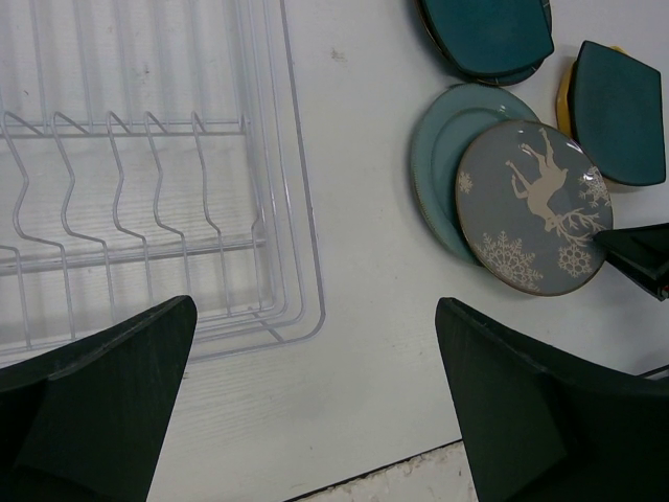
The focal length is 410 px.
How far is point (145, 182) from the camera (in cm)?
35.7
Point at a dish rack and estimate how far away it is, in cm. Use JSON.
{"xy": [133, 208], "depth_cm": 35.3}
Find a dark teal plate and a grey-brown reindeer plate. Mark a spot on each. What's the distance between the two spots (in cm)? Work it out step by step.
Dark teal plate: pixel (614, 99), depth ≈ 53.9 cm
Grey-brown reindeer plate: pixel (533, 209), depth ≈ 49.0 cm
Difference across the image ≈ 20.3 cm
Depth difference = 53.9 - 49.0 = 4.9 cm
Straight-line distance = sqrt(difference across the image^2 + depth difference^2) = sqrt(20.3^2 + 4.9^2) = 20.9 cm
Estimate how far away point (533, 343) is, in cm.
9.7
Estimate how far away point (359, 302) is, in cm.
42.5
